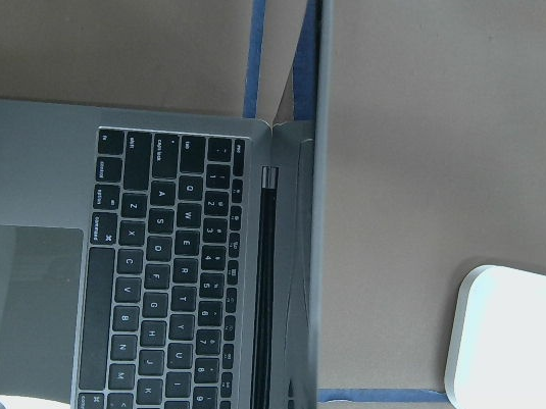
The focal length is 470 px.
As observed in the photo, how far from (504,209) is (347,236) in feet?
0.45

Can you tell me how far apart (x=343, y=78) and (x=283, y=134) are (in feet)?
0.28

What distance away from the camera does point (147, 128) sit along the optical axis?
33.7cm

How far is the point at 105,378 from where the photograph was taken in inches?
12.71

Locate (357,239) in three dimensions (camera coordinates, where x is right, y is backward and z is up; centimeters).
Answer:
(6.5, -36.6, -2.7)

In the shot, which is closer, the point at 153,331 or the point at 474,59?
the point at 153,331

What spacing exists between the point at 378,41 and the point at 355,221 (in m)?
0.15

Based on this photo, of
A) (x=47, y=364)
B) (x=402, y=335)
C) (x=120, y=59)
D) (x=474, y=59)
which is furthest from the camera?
(x=474, y=59)

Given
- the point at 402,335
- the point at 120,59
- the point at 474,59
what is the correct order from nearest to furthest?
the point at 120,59
the point at 402,335
the point at 474,59

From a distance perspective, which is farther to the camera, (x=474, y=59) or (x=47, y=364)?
(x=474, y=59)

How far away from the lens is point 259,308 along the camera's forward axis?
34.3 centimetres

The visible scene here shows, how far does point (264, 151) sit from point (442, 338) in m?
0.20

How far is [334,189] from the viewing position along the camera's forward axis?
1.197ft

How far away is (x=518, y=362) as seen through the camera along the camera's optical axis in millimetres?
374

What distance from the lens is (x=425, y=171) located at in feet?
1.25

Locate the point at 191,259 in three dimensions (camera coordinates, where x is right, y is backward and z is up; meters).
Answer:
(-0.058, -0.337, -0.039)

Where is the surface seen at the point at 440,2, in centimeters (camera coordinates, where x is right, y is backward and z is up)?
(13.9, -39.2, 16.8)

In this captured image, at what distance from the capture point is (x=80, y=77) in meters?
0.33

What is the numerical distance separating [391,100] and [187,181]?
6.85 inches

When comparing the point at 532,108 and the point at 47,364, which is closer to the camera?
the point at 47,364

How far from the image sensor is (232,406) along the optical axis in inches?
13.30

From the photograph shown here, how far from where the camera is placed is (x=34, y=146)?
0.32 meters

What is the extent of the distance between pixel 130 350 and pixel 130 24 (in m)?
0.23
